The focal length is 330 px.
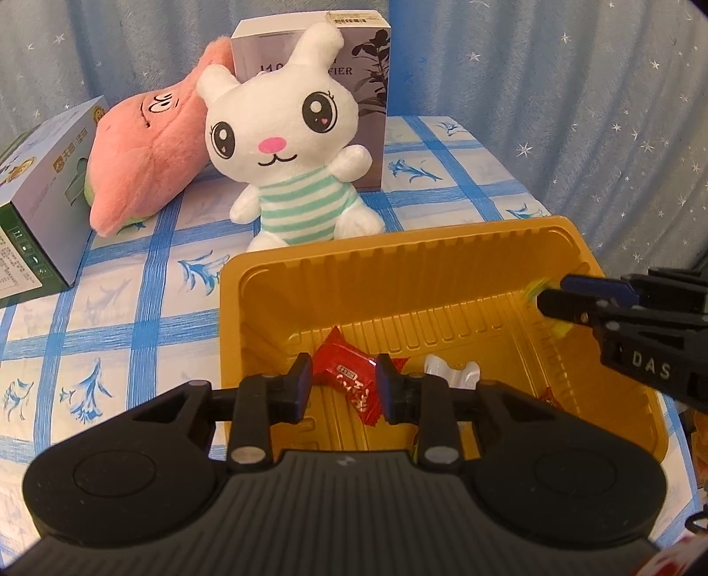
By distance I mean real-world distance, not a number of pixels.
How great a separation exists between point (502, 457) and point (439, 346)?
19.0 centimetres

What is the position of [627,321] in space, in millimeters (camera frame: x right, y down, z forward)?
(136, 20, 115)

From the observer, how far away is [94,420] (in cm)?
19.3

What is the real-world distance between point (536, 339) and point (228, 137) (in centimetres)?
29.0

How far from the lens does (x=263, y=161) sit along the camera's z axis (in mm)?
222

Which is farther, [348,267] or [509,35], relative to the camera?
[509,35]

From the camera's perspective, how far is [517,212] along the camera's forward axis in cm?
34.2

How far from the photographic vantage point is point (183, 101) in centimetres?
25.6

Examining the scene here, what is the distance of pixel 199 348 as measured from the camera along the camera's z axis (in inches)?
9.47

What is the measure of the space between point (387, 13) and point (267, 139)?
0.339 metres

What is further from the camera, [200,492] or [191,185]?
[191,185]

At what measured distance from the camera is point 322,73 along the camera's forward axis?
0.209m

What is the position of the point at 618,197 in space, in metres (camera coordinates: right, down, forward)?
(0.686, -0.208, 0.597)

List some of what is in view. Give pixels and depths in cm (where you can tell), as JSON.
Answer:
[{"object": "grey box", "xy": [371, 89], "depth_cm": 26.1}, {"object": "white wrapped candy", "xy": [451, 374]}, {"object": "green-white box", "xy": [35, 212]}, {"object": "golden plastic tray", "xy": [398, 248], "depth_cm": 21.1}, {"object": "pink plush", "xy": [141, 146], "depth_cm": 25.9}, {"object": "white bunny plush", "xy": [287, 146], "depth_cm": 21.4}]

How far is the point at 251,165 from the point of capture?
0.226 meters

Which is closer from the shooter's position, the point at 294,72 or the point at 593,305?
the point at 593,305

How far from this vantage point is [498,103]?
0.454 meters

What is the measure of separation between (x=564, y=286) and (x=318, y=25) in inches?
10.08
